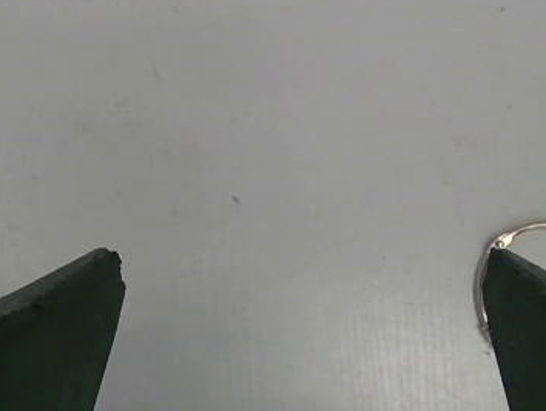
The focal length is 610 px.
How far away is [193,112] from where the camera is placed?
355 mm

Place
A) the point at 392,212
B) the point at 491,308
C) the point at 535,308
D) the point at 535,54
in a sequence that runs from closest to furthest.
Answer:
the point at 535,308
the point at 491,308
the point at 392,212
the point at 535,54

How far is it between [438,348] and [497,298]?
202 millimetres

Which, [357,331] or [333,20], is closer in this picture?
[357,331]

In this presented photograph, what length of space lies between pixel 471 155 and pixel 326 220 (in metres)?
0.095

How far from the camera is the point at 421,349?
326 mm

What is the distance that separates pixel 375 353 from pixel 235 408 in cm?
7.9

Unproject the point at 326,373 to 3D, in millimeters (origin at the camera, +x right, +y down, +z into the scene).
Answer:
(29, 89, 323)

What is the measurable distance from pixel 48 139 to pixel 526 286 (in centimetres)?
29.8

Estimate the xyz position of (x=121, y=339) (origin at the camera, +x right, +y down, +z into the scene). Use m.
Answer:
(-0.080, 0.070, 0.326)

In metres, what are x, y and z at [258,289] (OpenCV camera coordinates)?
(-0.008, 0.046, 0.332)

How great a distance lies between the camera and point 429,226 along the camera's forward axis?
34.1cm

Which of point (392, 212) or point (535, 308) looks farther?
point (392, 212)

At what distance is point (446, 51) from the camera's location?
36.6 centimetres

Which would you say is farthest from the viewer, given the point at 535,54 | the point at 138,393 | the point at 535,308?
the point at 535,54

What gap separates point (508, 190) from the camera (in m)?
0.346

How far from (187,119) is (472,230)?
0.579 feet

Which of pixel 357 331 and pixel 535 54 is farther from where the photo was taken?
pixel 535 54

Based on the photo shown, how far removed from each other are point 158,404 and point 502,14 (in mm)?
308

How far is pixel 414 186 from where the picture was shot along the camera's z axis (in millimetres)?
346

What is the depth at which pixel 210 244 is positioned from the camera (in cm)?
33.8

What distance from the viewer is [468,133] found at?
354mm

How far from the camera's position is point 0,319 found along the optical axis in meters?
0.098
